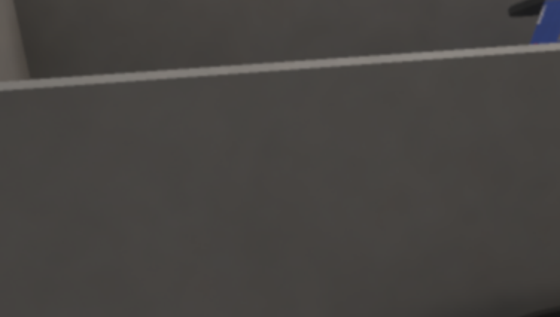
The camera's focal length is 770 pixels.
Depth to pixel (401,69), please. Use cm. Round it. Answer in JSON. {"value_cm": 27}
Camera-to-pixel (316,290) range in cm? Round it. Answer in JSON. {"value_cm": 30}
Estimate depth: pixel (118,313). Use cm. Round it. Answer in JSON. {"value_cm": 29}
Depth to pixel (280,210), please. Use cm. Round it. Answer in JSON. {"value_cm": 28}
